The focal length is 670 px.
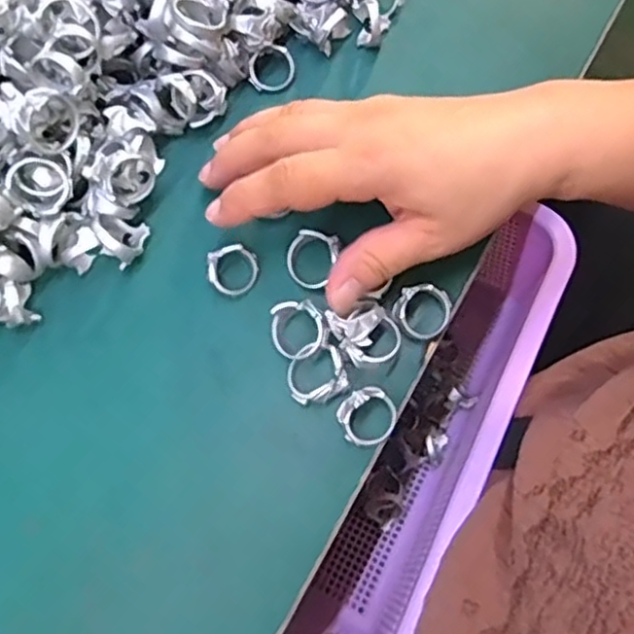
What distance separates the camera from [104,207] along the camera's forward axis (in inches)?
11.74

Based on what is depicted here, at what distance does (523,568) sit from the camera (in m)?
0.230

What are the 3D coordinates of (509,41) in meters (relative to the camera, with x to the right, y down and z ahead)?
(0.102, -0.146, 0.338)

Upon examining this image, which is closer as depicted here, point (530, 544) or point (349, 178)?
point (530, 544)

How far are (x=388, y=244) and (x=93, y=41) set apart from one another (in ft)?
0.509

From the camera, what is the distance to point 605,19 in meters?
0.333

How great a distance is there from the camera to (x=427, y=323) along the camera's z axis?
0.300 m

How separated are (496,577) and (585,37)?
266 mm

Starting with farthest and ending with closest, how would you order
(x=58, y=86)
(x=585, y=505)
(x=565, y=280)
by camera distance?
(x=565, y=280), (x=58, y=86), (x=585, y=505)

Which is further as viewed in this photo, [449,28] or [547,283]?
[547,283]

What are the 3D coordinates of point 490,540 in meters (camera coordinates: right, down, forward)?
(0.069, 0.088, 0.266)

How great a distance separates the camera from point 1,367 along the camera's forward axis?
11.95 inches

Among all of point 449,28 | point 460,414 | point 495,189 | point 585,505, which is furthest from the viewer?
point 460,414

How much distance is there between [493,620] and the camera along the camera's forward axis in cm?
23.1

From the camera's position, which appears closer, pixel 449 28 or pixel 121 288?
pixel 121 288

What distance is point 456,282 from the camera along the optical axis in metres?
0.305

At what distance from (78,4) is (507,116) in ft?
0.618

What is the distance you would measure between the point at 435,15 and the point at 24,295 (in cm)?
24.7

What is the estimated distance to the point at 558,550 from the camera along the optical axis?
0.213 metres

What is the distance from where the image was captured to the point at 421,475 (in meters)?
0.423

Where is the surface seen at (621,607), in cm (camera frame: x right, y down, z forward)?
(8.4, 7.9, 18.2)

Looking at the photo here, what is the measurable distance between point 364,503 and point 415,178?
23.5 cm
